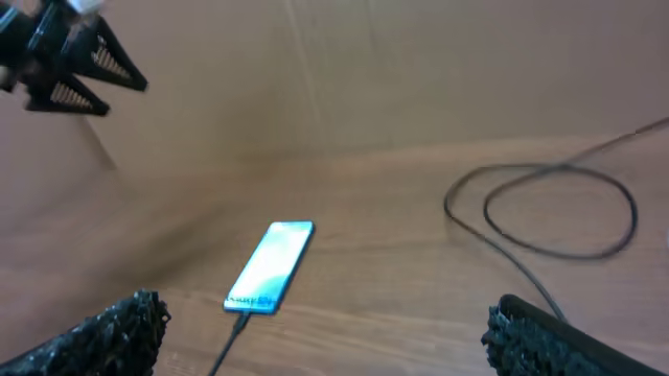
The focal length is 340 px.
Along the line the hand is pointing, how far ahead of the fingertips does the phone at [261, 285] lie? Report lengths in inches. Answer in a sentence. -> Ignoring sideways offset, the phone at [261, 285] is ahead of the fingertips along the approach axis by 10.3 in.
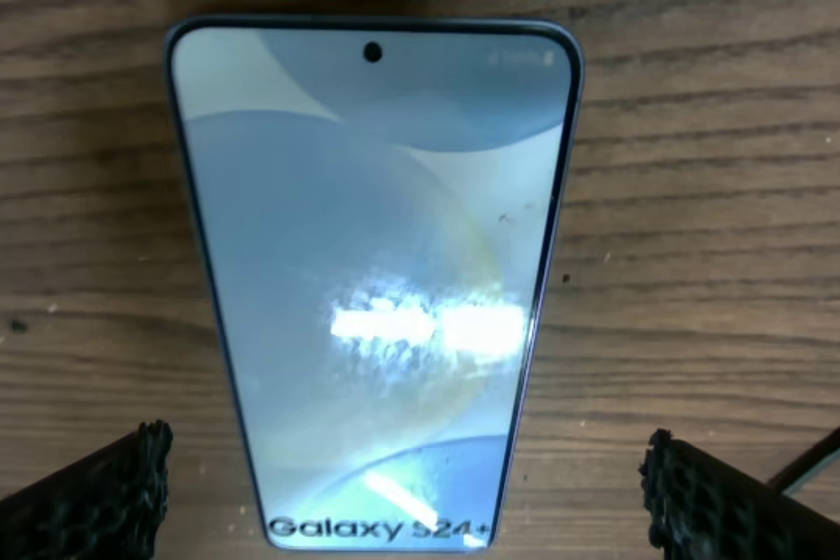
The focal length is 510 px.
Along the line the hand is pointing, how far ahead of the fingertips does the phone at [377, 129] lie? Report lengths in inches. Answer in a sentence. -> Ignoring sideways offset, the phone at [377, 129] is ahead of the fingertips along the approach axis by 0.9 in.
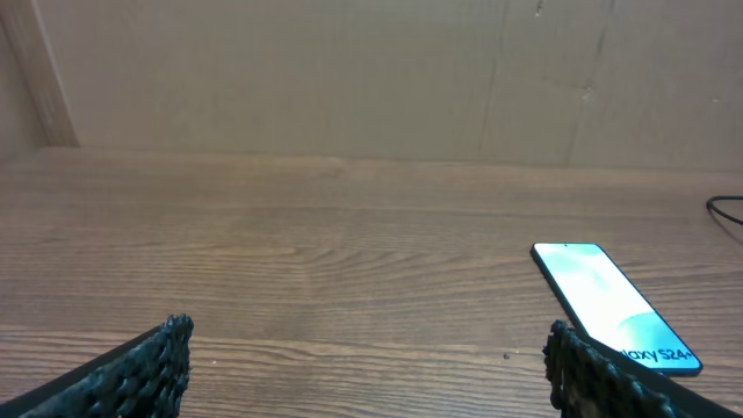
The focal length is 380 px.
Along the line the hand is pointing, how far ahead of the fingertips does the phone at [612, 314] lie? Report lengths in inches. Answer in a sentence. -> Ignoring sideways offset, the phone at [612, 314] is ahead of the fingertips along the approach axis by 7.1 in.
